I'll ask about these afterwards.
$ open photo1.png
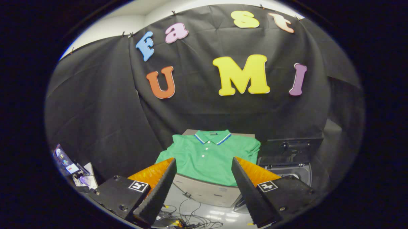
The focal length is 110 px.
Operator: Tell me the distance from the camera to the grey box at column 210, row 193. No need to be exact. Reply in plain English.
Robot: That's 311 mm.
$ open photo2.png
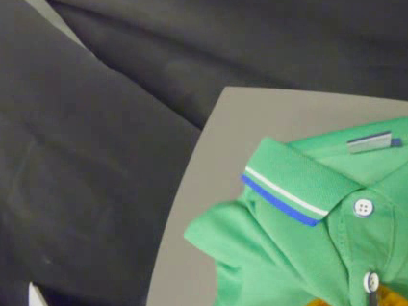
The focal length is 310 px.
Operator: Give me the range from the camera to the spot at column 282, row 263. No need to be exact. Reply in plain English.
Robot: Depth: 138 mm.
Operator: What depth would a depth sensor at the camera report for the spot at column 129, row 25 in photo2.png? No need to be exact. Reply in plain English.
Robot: 834 mm from the camera.
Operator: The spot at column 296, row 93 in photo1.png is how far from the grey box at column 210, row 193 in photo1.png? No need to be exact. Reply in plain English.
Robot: approx 924 mm
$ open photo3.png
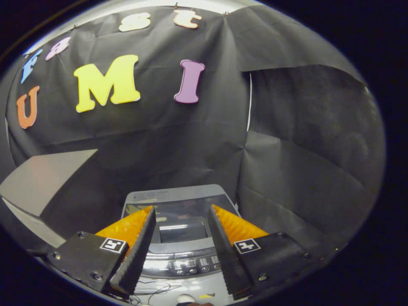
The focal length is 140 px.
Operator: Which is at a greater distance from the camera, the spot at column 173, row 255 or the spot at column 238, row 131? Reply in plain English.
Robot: Probably the spot at column 238, row 131.
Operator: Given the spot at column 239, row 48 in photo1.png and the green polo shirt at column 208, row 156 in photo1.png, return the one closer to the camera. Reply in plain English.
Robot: The green polo shirt at column 208, row 156 in photo1.png, by the look of it.
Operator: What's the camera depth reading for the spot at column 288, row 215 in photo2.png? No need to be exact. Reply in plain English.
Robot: That's 159 mm.
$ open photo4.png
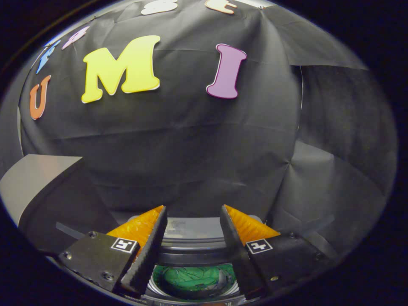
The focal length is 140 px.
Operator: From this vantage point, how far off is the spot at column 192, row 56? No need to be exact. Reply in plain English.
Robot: 410 mm, roughly.
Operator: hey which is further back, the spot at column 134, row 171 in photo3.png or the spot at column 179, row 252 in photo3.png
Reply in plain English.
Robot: The spot at column 134, row 171 in photo3.png is further.
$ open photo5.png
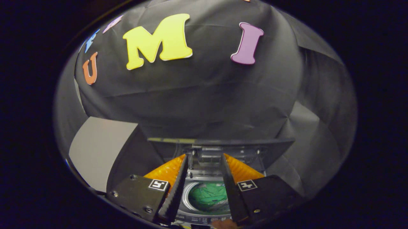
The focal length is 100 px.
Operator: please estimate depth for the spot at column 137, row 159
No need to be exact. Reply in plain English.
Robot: It's roughly 215 mm from the lens.
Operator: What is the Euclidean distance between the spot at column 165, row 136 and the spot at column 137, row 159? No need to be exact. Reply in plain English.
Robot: Just about 653 mm.
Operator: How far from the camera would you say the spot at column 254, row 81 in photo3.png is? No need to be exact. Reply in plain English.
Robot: That's 634 mm.
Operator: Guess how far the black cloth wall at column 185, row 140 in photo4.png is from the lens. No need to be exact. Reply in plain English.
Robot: The camera is 600 mm from the black cloth wall at column 185, row 140 in photo4.png.
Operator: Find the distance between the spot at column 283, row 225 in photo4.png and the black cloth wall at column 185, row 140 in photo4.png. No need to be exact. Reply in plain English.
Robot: ~711 mm
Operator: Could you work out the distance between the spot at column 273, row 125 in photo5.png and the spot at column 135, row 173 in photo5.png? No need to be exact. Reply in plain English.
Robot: Straight line: 758 mm.
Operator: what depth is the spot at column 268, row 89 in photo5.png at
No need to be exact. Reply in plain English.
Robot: 487 mm from the camera.
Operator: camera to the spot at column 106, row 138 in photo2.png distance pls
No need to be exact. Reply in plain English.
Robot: It's roughly 942 mm from the lens.
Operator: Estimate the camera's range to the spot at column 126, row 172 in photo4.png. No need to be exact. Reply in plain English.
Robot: The spot at column 126, row 172 in photo4.png sits about 622 mm away.
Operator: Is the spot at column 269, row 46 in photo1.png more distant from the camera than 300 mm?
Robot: Yes.
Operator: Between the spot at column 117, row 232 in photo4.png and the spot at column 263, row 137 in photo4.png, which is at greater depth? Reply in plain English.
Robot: The more distant is the spot at column 263, row 137 in photo4.png.
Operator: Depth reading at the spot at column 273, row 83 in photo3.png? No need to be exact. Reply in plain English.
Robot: Roughly 542 mm from the viewpoint.
